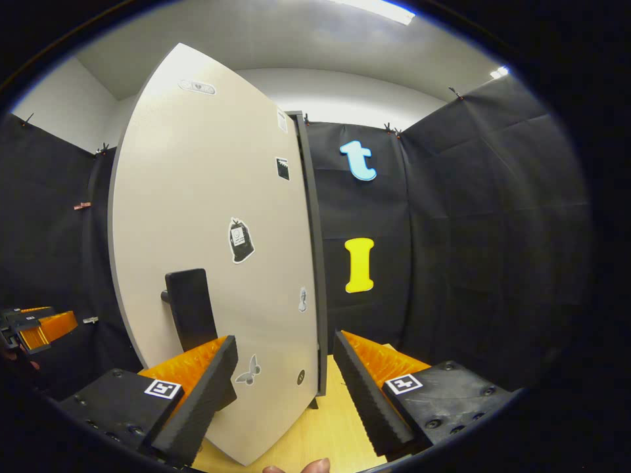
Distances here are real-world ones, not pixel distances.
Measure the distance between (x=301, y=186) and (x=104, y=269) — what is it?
0.912 meters

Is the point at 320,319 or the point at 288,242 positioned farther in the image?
the point at 320,319

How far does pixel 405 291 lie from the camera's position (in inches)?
37.90

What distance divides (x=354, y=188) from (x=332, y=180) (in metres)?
0.110

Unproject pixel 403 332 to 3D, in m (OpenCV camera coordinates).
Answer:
(0.504, 0.574, 0.961)

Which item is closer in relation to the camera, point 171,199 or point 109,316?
point 171,199

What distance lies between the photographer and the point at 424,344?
0.807 meters

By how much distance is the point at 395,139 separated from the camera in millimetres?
988

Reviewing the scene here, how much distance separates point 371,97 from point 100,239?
174.6cm

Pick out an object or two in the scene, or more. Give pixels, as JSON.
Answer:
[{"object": "black block-shaped handle", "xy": [188, 308]}]

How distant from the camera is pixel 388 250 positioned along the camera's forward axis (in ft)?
3.107

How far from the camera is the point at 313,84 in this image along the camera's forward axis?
0.996 meters

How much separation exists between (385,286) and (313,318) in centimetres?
66.4

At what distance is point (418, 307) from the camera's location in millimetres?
897

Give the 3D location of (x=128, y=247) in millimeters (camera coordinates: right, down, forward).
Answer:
(-122, 7, 98)

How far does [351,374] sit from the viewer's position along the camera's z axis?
0.304 feet

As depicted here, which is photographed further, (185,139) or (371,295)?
(371,295)

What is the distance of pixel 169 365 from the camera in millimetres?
72
